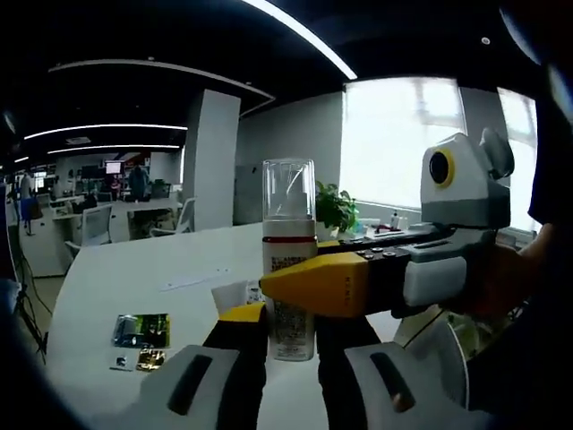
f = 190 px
Of the spot at pixel x=308, y=219 and the spot at pixel x=423, y=198, the more remote from the camera is the spot at pixel x=423, y=198.
Of the spot at pixel x=379, y=105 and the spot at pixel x=187, y=158, the more remote from the camera is the spot at pixel x=187, y=158.
Of the spot at pixel x=413, y=185 and the spot at pixel x=312, y=185, the more remote from the camera is the spot at pixel x=413, y=185.
In the real scene, the spot at pixel x=228, y=121 and the spot at pixel x=379, y=105 are separated by 2.4 meters, point to point.
The spot at pixel x=228, y=121 has a depth from the camera of 2.8 meters.
